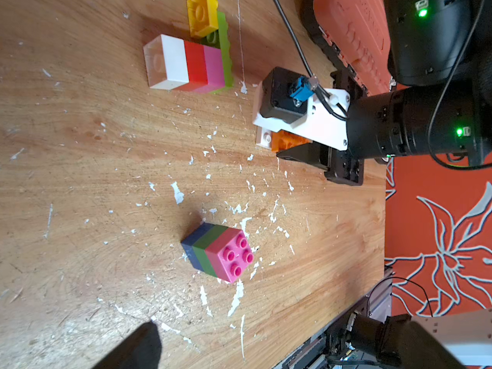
Compute the distance from the fingertips to the lego located at x=201, y=4. No need to be exact.
Answer: 10 inches
